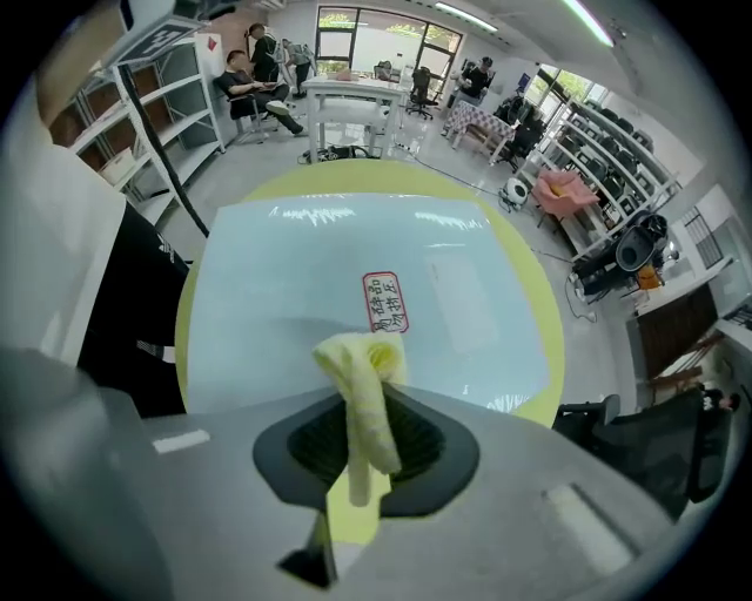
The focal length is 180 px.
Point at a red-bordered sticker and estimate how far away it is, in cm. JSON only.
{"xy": [384, 303], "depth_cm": 13.3}
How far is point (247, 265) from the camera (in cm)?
12.8
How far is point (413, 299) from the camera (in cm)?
13.7
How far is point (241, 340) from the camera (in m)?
0.108
